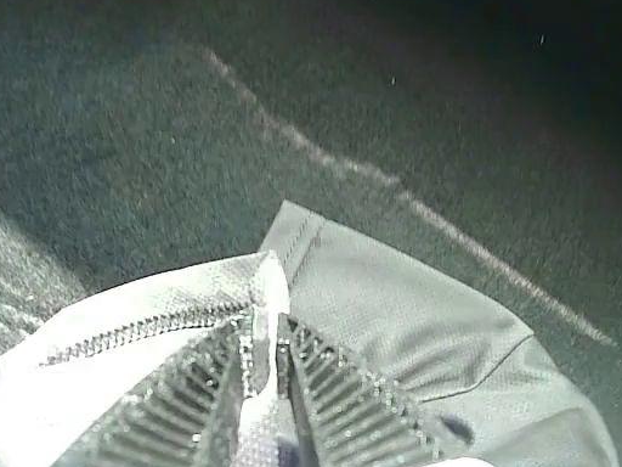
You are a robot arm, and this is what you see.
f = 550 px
What's the distance to the surface at (574, 322) from the camera position?
Answer: 21.6 centimetres or so.
What's the range from the camera to the surface at (604, 411)?
Answer: About 21.0 centimetres from the camera.
Measure the straight-line distance from the surface at (621, 175) to the surface at (574, 322).
Answer: Close to 6.4 centimetres.
What's the camera's distance to the surface at (621, 175)?
Answer: I'd estimate 22.8 centimetres.
Where along the depth axis is the surface at (372, 314), counting from the camera?
Answer: The surface at (372, 314) sits about 21.2 centimetres away.
Distance from the surface at (232, 249) to the surface at (604, 411)?
Answer: About 15.2 centimetres apart.
Find the distance between the surface at (272, 164) and the surface at (95, 55).
Answer: That's roughly 8.8 centimetres.
What's the range from the camera to the surface at (95, 55)?
Answer: 22.8 centimetres.
